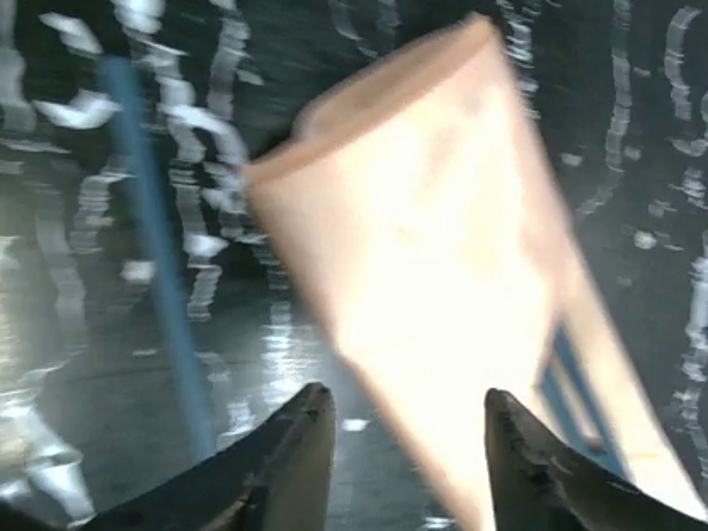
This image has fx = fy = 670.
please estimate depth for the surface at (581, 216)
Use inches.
Approx. 9.8 inches

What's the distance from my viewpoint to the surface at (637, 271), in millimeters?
Approx. 260 millimeters

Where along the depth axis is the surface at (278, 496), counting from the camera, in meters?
Approx. 0.090 meters

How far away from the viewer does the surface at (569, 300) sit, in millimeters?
Approx. 231 millimeters

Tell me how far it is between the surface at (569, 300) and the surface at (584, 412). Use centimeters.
Approx. 4.9 centimeters

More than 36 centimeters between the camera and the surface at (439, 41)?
No

